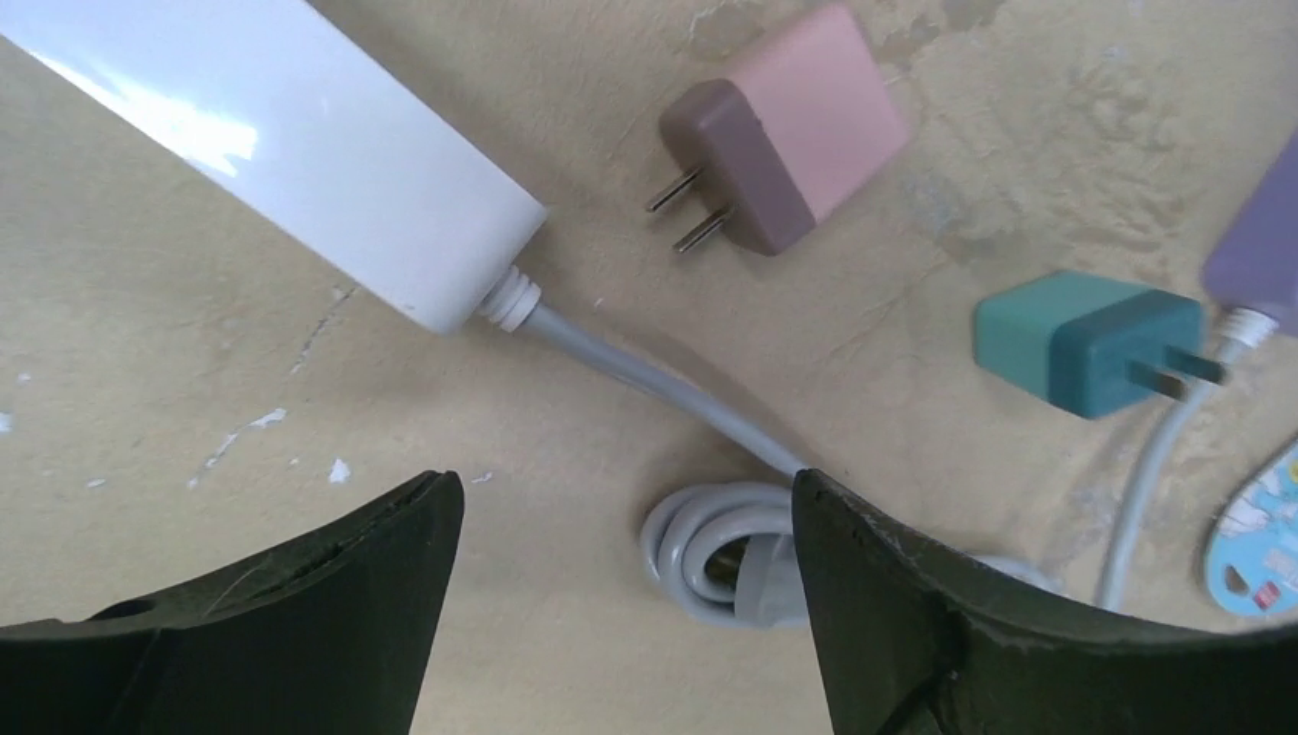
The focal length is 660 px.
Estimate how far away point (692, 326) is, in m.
0.187
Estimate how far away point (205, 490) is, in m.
0.164
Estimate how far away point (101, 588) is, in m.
0.165
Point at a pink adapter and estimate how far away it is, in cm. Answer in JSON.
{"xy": [781, 130], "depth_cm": 14.7}
